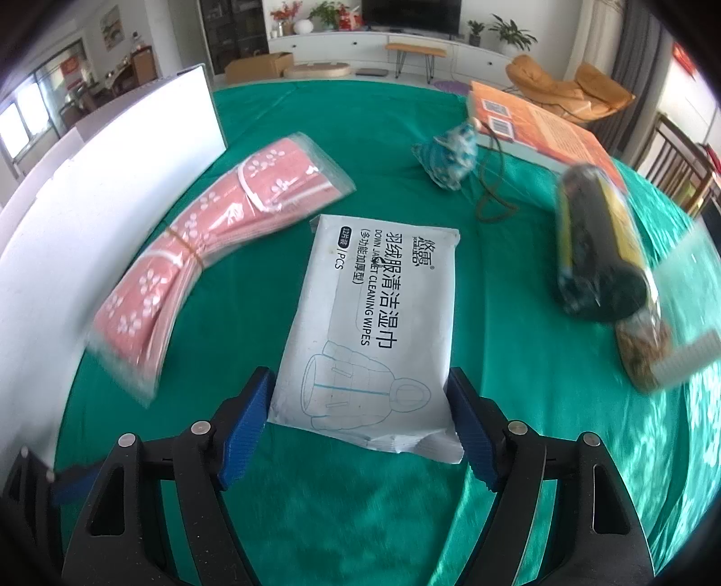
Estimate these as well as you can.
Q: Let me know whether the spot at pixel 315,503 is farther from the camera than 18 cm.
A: no
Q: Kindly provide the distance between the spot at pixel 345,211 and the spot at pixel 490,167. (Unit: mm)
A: Around 143 mm, point to point.
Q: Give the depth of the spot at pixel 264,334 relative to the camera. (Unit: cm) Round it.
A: The spot at pixel 264,334 sits about 14 cm away.
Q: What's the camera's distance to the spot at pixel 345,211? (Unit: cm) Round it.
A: Roughly 18 cm.
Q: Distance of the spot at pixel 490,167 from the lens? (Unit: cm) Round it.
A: 21 cm from the camera.
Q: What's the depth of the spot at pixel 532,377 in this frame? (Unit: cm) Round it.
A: The camera is 12 cm from the spot at pixel 532,377.
